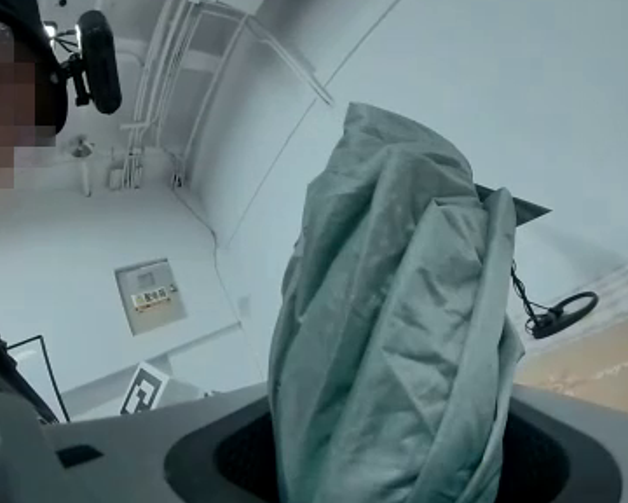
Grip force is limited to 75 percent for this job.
What's the as-the-crow-flies distance from pixel [463, 112] to pixel [201, 205] (millimetres)?
=> 2505
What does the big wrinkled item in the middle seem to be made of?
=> Thin, smooth fabric
In this picture, how far from the camera is the spot near [396, 350] (millimetres)?
=> 70
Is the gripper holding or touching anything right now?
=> Yes, it seems to be holding or touching a bundle of grey-green, wrinkled material.
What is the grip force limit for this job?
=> The grip force limit is 75 percent.
Tell which is farther away: pixel [463, 112] or pixel [403, 243].
=> pixel [463, 112]
what is distance between pixel [463, 130] and the spot near [396, 350]
Report lengths in millimetres.
=> 1042
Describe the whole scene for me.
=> The camera looks up at a tilted angle in a room with pale walls, with pipes running along the ceiling. A large grey-green bundle of folded material fills the middle of the view, and a small sign is on the wall to the left. Part of a person with a blurred face, with a dark device near their head, is at the upper left.
